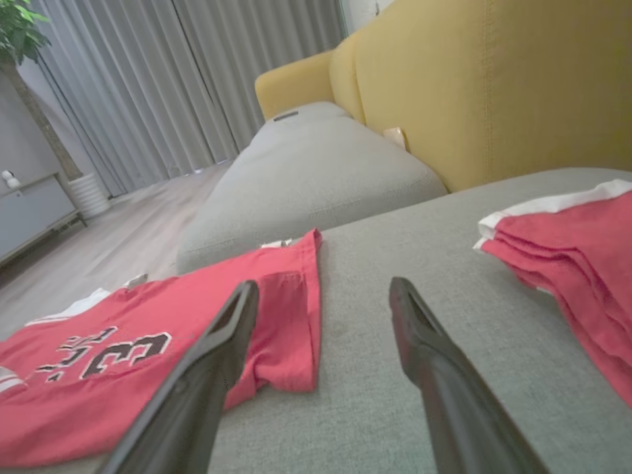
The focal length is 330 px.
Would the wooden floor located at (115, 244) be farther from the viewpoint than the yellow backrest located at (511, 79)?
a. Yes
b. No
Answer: a
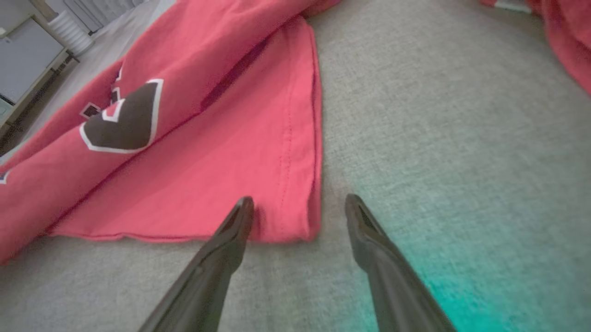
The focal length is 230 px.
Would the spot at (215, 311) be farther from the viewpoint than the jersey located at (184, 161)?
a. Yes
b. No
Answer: b
